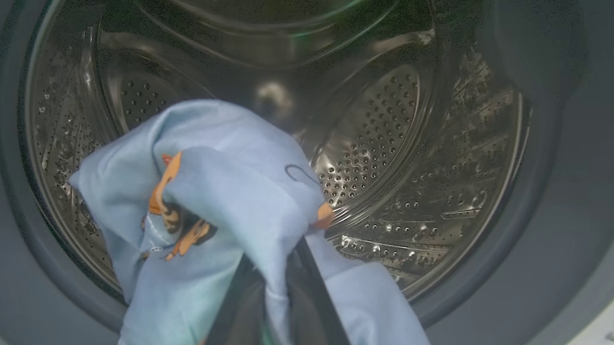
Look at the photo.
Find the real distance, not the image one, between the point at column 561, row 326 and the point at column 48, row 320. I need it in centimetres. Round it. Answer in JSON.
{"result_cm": 27}

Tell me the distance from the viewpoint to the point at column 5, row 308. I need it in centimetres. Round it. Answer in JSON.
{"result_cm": 12}

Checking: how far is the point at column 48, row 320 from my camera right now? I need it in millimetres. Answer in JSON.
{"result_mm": 144}

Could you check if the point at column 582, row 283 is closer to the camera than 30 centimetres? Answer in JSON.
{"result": true}

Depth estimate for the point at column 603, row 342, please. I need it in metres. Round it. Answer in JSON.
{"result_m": 0.17}

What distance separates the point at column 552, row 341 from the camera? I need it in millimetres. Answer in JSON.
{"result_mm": 153}

